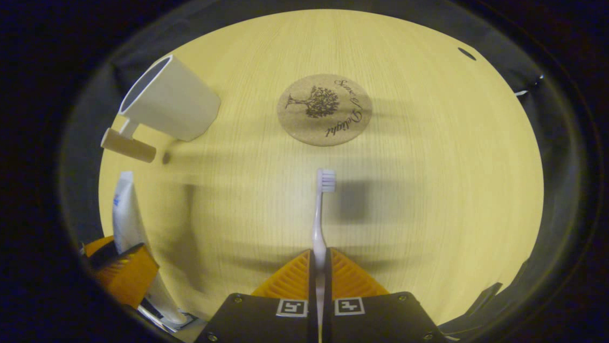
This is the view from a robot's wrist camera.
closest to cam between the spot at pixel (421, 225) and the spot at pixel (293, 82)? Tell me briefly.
The nearer one is the spot at pixel (421, 225).
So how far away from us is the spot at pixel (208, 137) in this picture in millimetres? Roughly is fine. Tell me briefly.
Roughly 195 millimetres.
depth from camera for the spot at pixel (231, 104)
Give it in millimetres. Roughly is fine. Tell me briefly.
The depth is 203 millimetres.
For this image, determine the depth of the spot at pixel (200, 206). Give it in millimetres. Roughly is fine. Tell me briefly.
Approximately 175 millimetres.
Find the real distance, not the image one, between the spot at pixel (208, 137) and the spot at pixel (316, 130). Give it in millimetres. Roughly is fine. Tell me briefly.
They're about 132 millimetres apart.
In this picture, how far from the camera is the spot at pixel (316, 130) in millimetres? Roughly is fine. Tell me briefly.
Approximately 174 millimetres.
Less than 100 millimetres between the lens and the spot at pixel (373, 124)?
no
